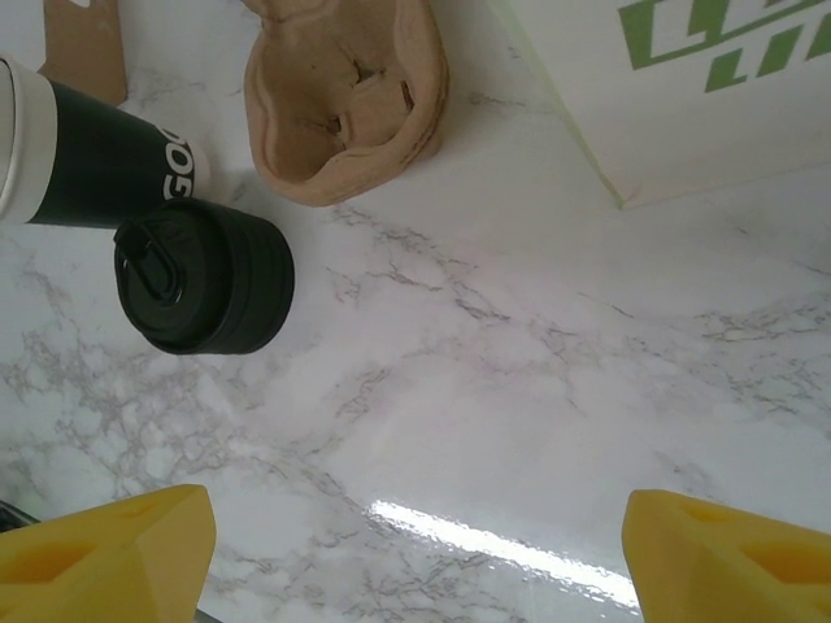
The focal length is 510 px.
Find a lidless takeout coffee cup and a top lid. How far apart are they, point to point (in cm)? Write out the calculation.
Lidless takeout coffee cup: pixel (82, 162), depth ≈ 26.2 cm
Top lid: pixel (174, 278), depth ≈ 26.8 cm
Offset across the image ≈ 7.5 cm
Depth offset = 26.8 - 26.2 = 0.6 cm
Total distance = √(offset across the image² + depth offset²) = √(7.5² + 0.6²) = 7.5 cm
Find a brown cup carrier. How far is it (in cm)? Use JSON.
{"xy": [347, 77], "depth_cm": 27.7}
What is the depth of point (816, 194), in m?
0.189
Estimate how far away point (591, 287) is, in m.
0.225
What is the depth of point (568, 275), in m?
0.230
